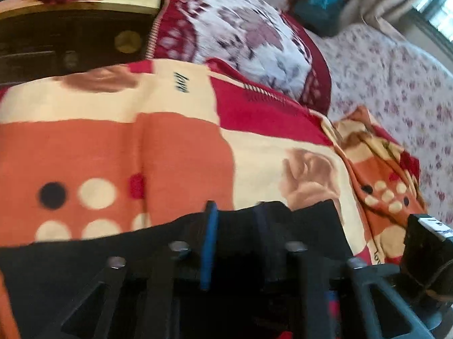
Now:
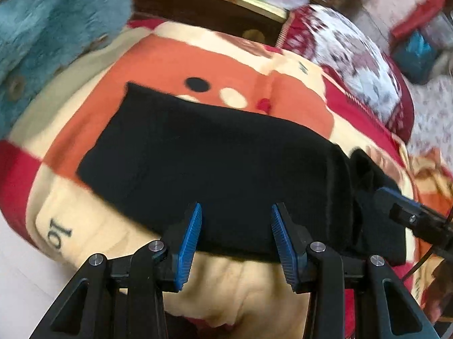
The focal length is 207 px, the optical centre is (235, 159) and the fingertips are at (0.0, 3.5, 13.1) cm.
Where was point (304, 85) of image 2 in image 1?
[184, 118]
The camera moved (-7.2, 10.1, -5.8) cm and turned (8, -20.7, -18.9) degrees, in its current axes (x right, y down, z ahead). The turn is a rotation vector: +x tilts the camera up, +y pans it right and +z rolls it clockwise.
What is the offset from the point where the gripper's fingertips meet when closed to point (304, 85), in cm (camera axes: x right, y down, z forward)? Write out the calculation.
Same point in image 1: (184, 118)
Lens distortion: too large to triangulate
Depth ≈ 30.5 cm
Right of the camera ≈ 11.1 cm
Down from the camera ≈ -11.9 cm
From the fingertips = (right, down, depth) - fingertips = (11.1, -11.9, 30.5) - (0.0, 3.5, 13.1) = (11.1, -15.4, 17.4) cm
Would closing now pinch that exact spot? no
